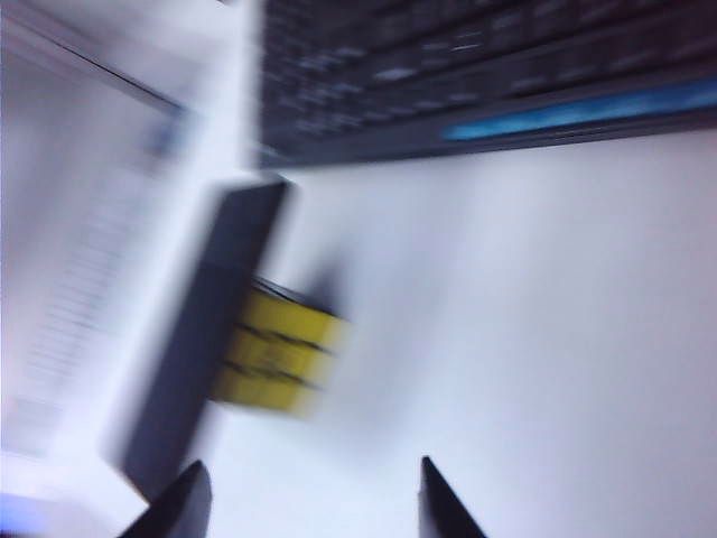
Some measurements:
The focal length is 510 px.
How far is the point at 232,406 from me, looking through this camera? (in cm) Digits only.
23.8

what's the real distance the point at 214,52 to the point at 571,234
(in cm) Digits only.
51.9

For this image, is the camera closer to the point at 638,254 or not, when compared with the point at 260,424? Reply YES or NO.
YES

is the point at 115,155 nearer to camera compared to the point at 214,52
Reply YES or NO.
NO

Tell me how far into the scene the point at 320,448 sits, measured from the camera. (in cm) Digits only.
25.6

